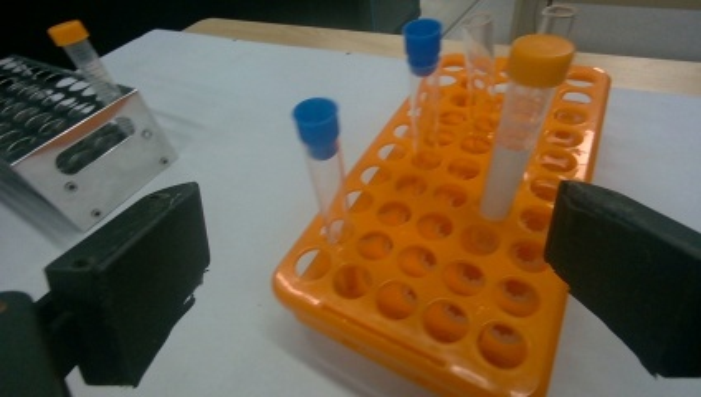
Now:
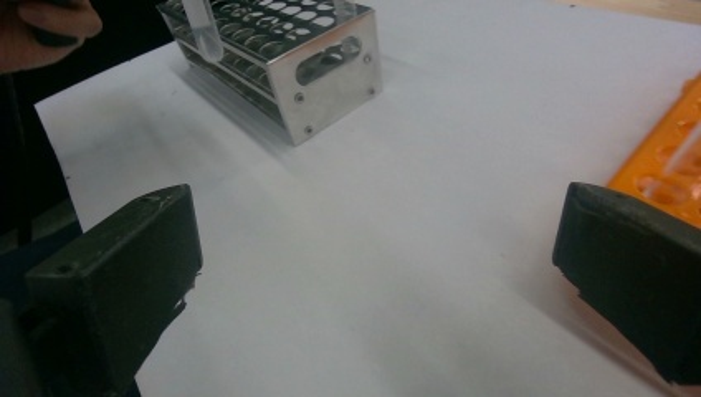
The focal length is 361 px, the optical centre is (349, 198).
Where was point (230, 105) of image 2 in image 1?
[20, 197]
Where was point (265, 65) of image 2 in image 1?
[11, 166]
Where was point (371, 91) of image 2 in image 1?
[163, 161]
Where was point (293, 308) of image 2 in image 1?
out of view
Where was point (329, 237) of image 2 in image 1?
hidden
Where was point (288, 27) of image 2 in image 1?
[46, 118]
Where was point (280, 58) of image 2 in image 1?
[28, 156]
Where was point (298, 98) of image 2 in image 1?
[69, 187]
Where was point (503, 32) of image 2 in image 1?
[292, 83]
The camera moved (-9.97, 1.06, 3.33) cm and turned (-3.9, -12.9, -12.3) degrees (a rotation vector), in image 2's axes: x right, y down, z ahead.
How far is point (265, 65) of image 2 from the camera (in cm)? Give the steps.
Match in image 1: (11, 166)
Lens distortion: small
Corrected for the turn = (11, 166) rotated by (3.9, 12.9, 12.3) degrees = (149, 94)
Shift in x = 149 - 265 = -116 px
Pixels from centre = 149 - 349 = -200 px
Depth = (focal length · move right - pixels from centre · move ahead) / shift = (361 · (-9.97) - (-200) · 3.33) / (-116) = (-3599.17 - (-666)) / (-116) = -2933.17 / (-116) = 25.3 cm
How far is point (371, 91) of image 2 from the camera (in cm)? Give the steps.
Match in image 1: (163, 161)
Lens distortion: small
Corrected for the turn = (163, 161) rotated by (3.9, 12.9, 12.3) degrees = (268, 112)
Shift in x = 268 - 371 = -103 px
Pixels from centre = 268 - 349 = -81 px
Depth = (focal length · move right - pixels from centre · move ahead) / shift = (361 · (-9.97) - (-81) · 3.33) / (-103) = (-3599.17 - (-269.73)) / (-103) = -3329.44 / (-103) = 32.3 cm
